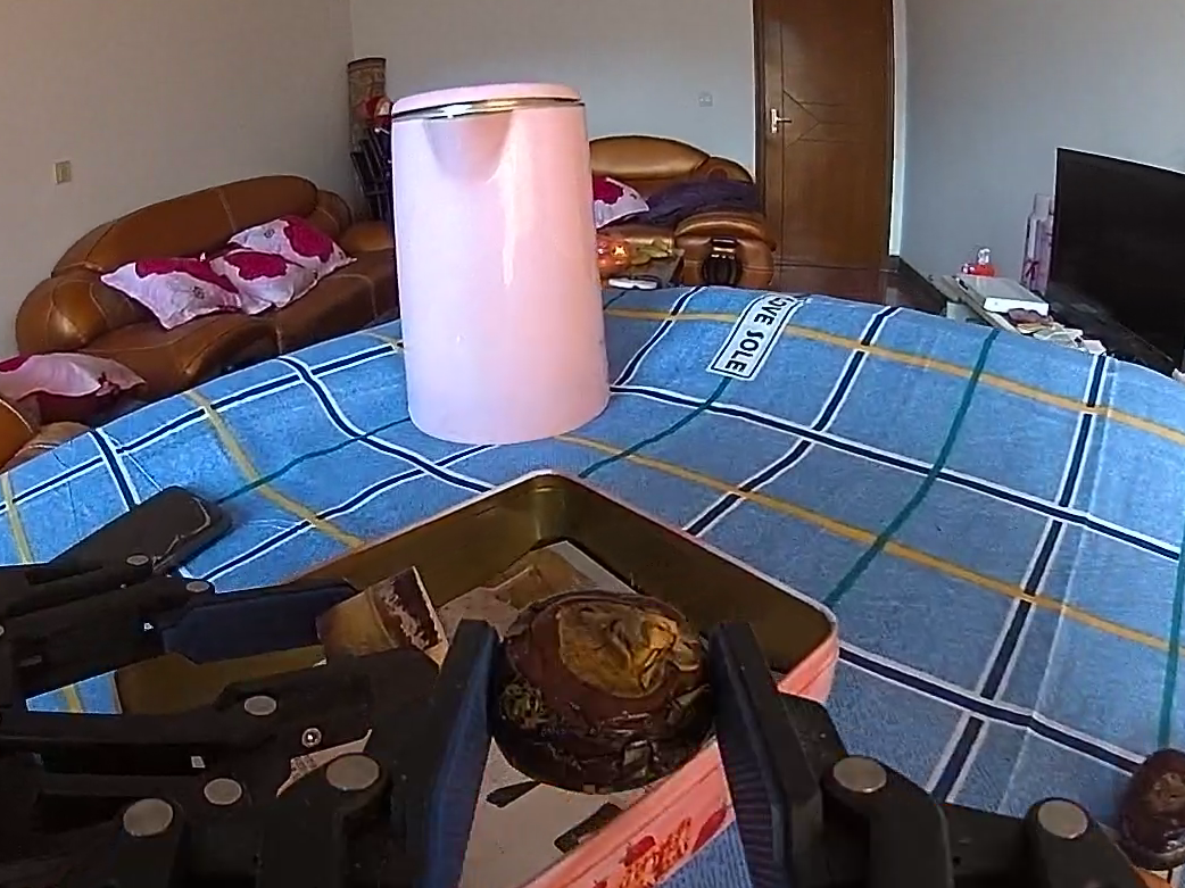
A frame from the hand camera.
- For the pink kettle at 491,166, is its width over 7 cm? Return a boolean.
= true
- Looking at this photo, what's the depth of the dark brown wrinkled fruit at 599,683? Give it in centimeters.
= 10.4
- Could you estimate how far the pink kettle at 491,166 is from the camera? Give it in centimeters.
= 35.9
